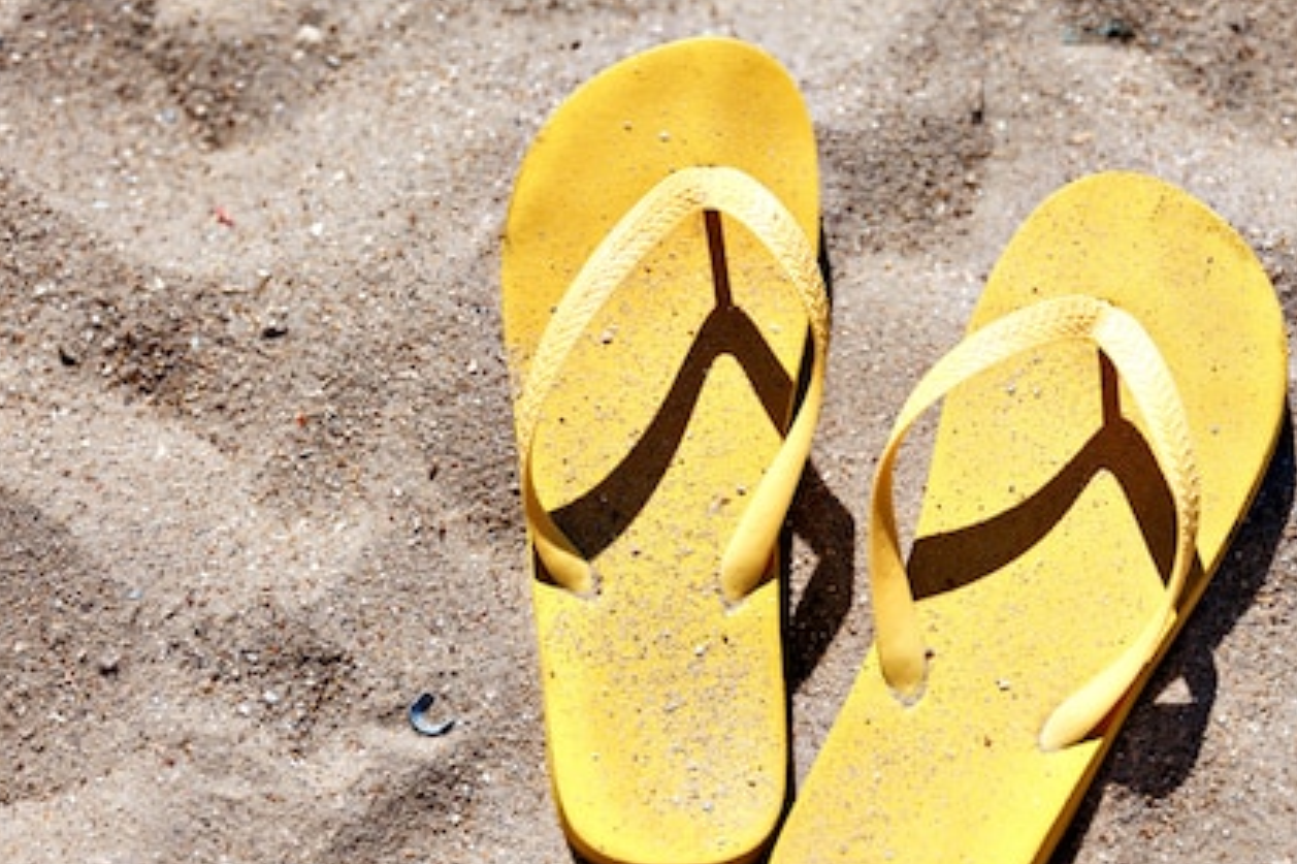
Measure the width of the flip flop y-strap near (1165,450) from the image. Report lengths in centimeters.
around 9.6 cm
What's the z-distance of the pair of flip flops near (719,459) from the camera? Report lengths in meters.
around 0.913 m
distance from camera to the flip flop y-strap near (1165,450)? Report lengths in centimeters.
around 85.4 cm
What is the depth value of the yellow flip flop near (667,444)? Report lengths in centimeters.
around 91.6 cm
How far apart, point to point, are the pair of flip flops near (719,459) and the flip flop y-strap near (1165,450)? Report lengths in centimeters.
around 13.9 cm
